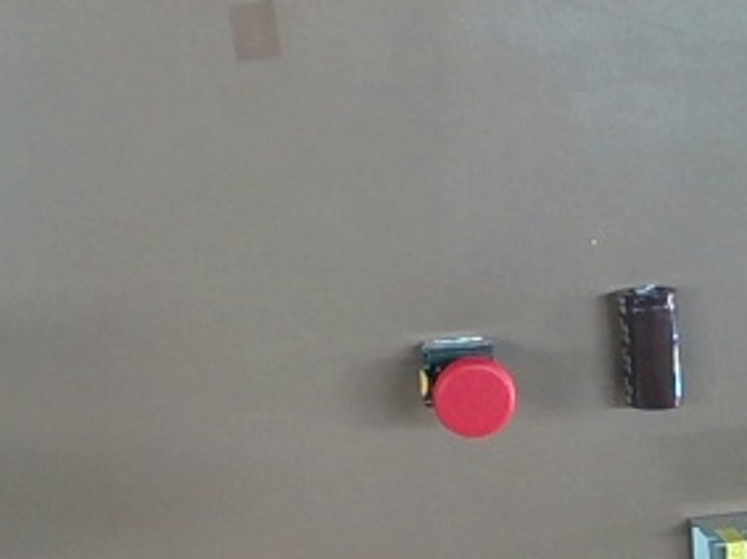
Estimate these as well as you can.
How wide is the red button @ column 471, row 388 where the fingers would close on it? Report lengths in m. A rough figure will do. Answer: 0.04 meters
